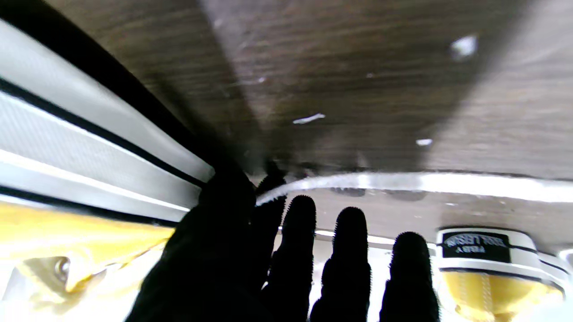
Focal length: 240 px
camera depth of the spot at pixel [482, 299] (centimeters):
16.9
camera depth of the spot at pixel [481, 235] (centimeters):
17.7
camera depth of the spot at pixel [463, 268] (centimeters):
18.0
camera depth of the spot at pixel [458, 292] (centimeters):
18.4
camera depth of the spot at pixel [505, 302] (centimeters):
16.1
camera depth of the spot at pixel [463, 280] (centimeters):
18.0
